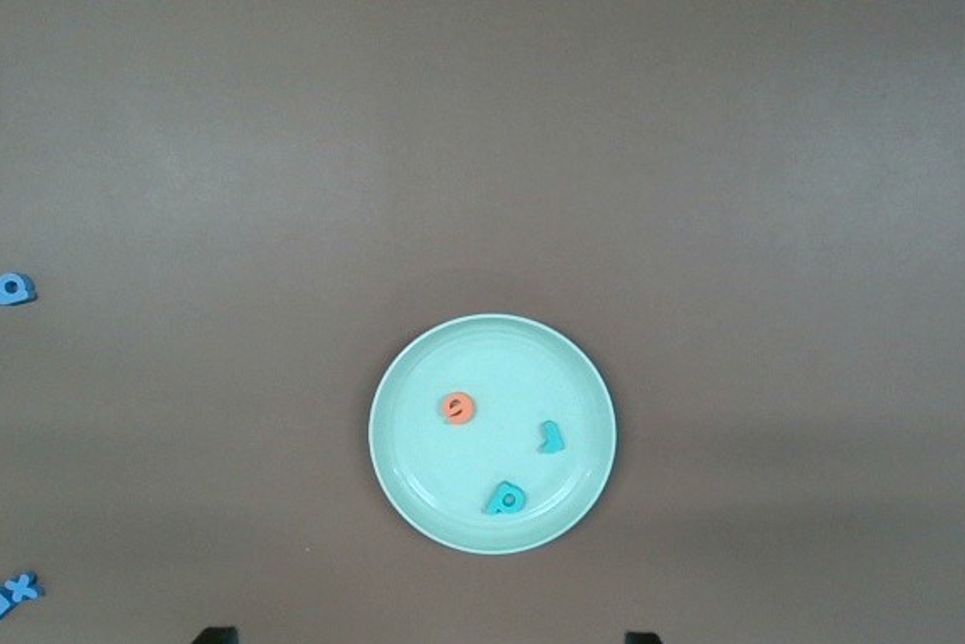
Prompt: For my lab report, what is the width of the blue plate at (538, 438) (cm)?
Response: 19.7

